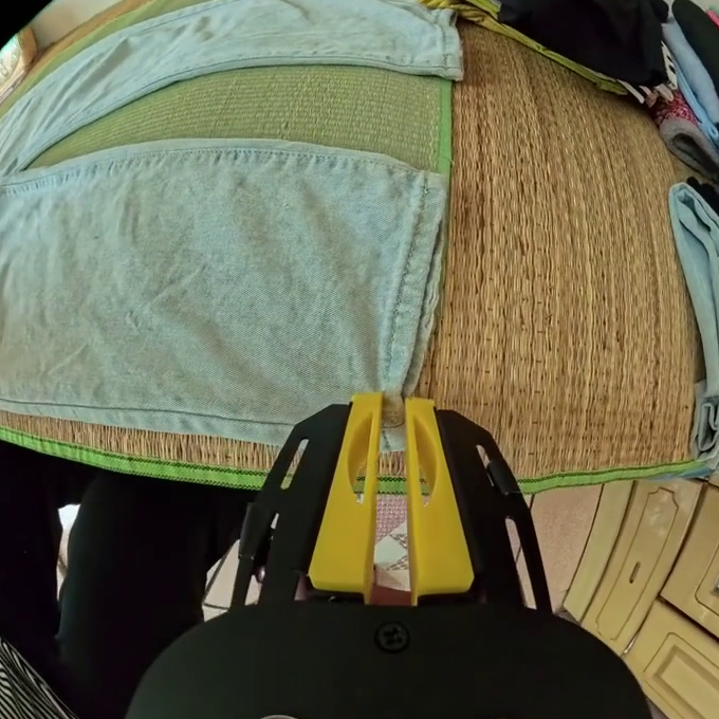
Operator: Which is closer to the camera if you compare the spot at (427, 330) and the spot at (629, 539)? Answer in a sentence.
Robot: When the spot at (427, 330) and the spot at (629, 539) are compared by distance to the camera, the closer is the spot at (427, 330).
Operator: How far does the spot at (485, 494) lie from the point of view of this shot? Answer in a sentence.
Robot: The scene depth at the spot at (485, 494) is 7 centimetres.
Operator: How far is the spot at (458, 336) from me, looking through this camera? Answer in a sentence.
Robot: The picture puts the spot at (458, 336) at a depth of 18 centimetres.
Operator: How far is the spot at (485, 494) located from the spot at (332, 552)? Answer in a sentence.
Robot: The spot at (485, 494) and the spot at (332, 552) are 4 centimetres apart.
Operator: What's the z-distance of the spot at (131, 452) from the camera? Answer in a sentence.
Robot: From the viewpoint of this photo, the spot at (131, 452) is 16 centimetres away.
